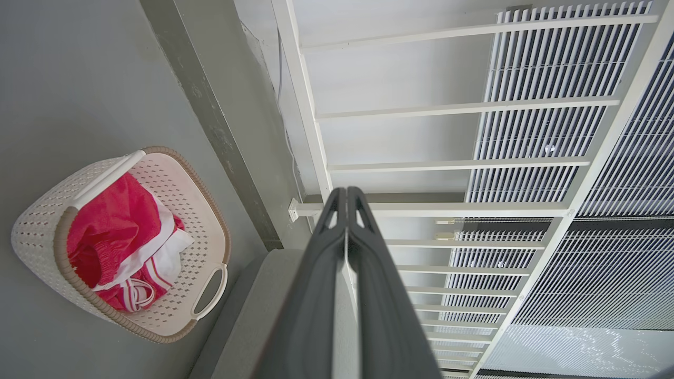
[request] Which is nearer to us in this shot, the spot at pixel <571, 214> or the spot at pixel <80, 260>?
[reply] the spot at pixel <80, 260>
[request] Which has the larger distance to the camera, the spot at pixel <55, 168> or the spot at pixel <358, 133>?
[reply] the spot at pixel <358, 133>
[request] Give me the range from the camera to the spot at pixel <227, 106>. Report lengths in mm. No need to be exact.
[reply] 648 millimeters
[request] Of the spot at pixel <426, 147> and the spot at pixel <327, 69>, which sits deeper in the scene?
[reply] the spot at pixel <426, 147>
